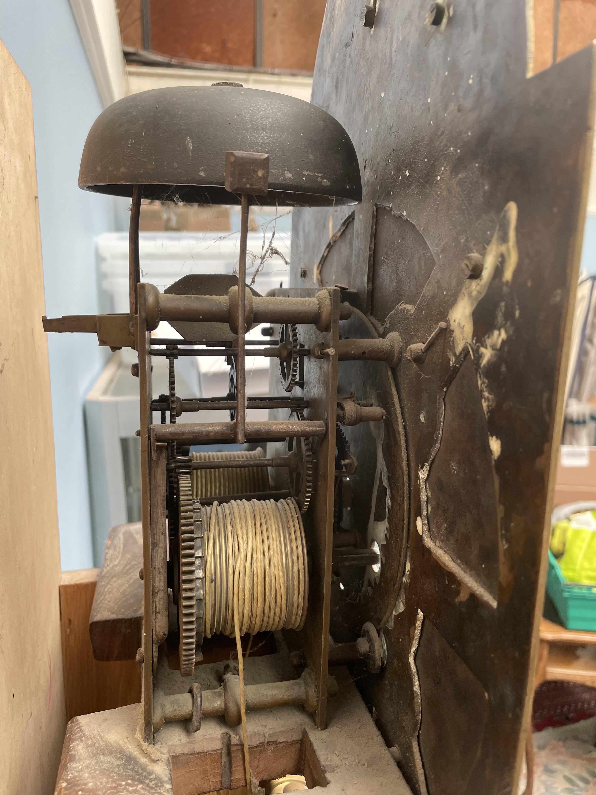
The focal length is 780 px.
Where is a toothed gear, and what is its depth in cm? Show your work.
Location: (186, 575)
Opposite edges: (184, 471), (187, 675)
Size in the image = sqrt((187 - 184)^2 + (675 - 471)^2) = 204 px
Real size ≈ 7.3 cm
Distance = focal length * real size / size in the image = 780 * 7.3 / 204 = 27.9 cm
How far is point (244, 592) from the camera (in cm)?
29.3
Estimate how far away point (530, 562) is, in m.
0.216
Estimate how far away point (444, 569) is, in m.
0.257
